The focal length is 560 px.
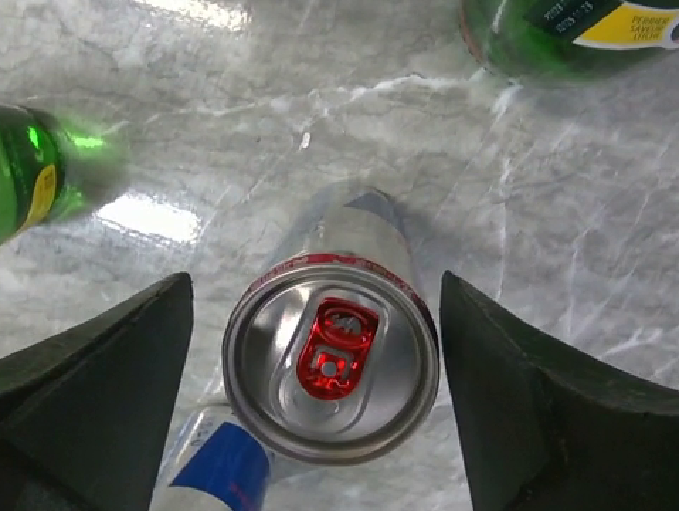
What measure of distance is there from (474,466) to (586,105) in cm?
18.4

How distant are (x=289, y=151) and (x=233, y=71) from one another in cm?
4.3

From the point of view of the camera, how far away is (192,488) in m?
0.224

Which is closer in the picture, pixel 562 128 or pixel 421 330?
pixel 421 330

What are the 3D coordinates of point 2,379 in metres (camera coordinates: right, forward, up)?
(-0.048, 0.079, -0.018)

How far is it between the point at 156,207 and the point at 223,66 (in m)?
0.074

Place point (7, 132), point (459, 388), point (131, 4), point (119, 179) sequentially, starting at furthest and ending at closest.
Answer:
point (119, 179) → point (131, 4) → point (7, 132) → point (459, 388)

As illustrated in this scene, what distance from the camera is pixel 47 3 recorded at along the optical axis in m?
0.241

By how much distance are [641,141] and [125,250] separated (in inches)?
9.57

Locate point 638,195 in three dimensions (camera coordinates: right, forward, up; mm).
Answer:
(134, 248, 27)

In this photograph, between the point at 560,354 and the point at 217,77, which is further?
the point at 217,77

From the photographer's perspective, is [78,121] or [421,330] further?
[78,121]

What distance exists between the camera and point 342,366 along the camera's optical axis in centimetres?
13.2

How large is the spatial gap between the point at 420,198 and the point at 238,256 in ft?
0.295

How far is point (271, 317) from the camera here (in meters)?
0.132

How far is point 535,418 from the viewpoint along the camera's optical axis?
0.252ft

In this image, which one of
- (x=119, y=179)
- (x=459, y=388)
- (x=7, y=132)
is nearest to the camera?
(x=459, y=388)

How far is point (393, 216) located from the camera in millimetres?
250

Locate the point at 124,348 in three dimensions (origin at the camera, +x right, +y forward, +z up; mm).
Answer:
(-39, 102, -17)

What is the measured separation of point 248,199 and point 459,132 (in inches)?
3.97

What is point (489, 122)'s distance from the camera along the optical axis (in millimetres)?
244

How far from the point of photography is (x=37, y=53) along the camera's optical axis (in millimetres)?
247

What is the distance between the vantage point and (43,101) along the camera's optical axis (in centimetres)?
25.3
